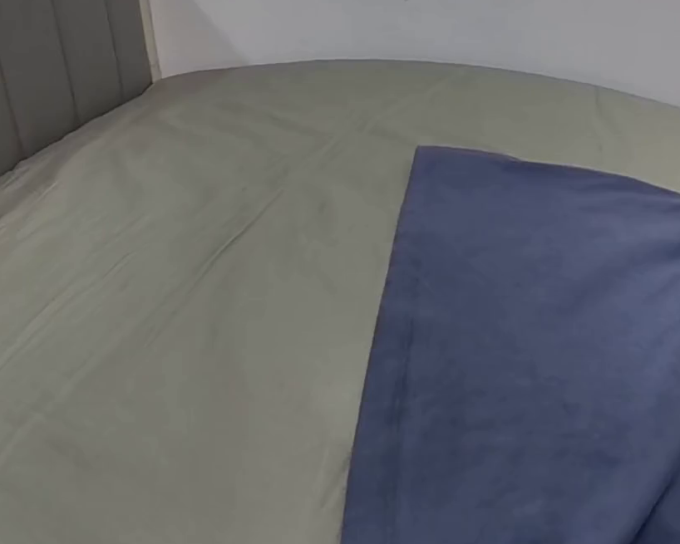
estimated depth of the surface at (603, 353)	226 millimeters
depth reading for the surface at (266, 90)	790 millimeters
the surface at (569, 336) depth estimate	241 millimeters
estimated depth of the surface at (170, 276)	315 millimeters
